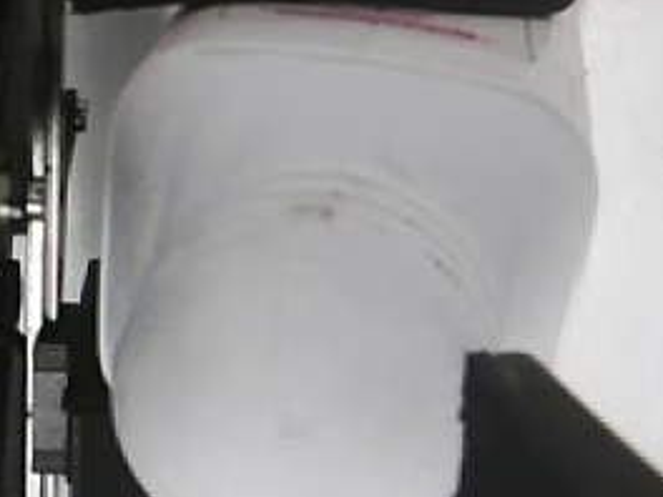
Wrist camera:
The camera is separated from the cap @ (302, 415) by 121 millimetres.
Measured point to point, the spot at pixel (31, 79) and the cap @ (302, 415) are 67 millimetres apart.
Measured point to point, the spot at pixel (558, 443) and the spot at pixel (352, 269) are 28 millimetres apart.
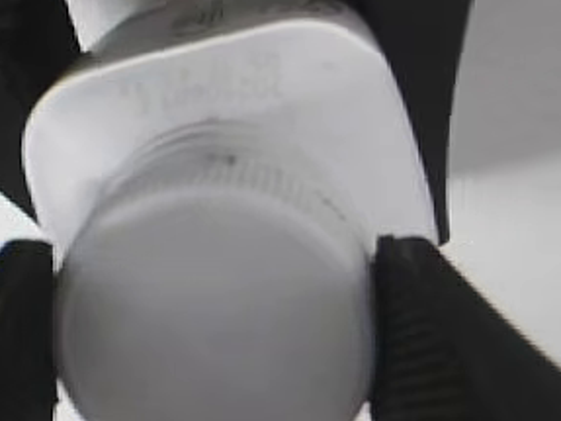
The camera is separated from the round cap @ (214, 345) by 114 millimetres.
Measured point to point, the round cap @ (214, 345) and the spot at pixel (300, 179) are 23 millimetres apart.
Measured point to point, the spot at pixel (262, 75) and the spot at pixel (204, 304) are 37 millimetres apart.
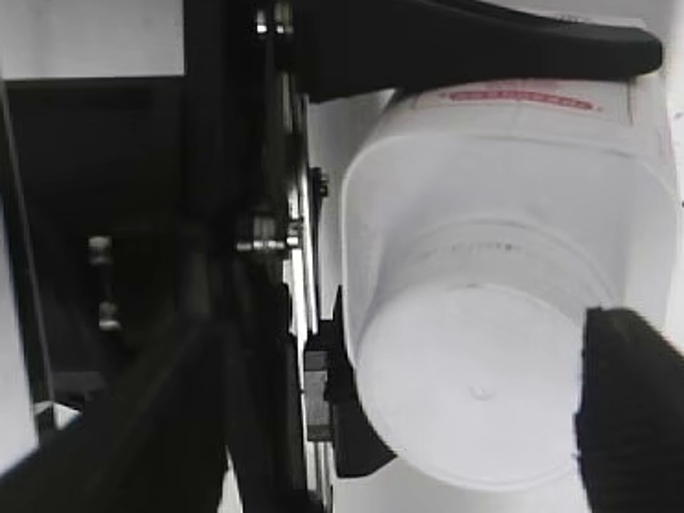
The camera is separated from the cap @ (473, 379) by 127 millimetres.
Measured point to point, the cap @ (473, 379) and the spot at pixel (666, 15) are 129 millimetres apart.
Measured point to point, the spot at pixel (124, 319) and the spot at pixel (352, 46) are 62 millimetres apart.
